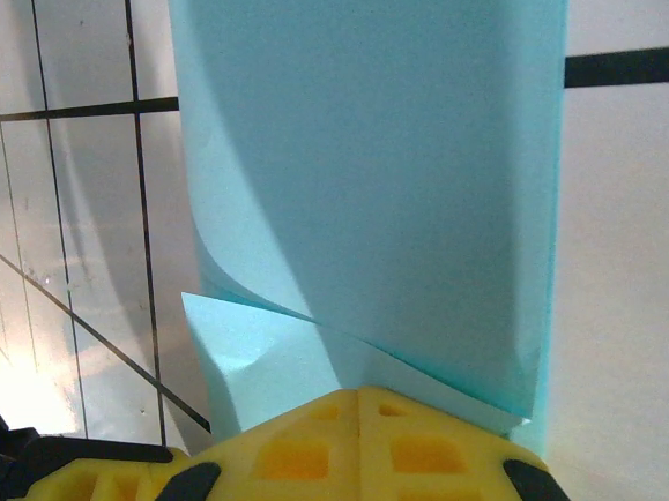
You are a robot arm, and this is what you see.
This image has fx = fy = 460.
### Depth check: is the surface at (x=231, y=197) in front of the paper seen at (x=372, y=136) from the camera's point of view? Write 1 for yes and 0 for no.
0

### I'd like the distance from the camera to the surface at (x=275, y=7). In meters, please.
The depth is 0.094 m.

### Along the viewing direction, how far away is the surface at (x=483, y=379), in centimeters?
7.3 cm, roughly.

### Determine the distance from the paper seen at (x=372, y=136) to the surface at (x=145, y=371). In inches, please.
Around 5.7 in.

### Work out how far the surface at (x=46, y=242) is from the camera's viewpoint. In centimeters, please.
Depth: 25.3 cm.

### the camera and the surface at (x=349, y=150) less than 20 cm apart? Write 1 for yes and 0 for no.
1

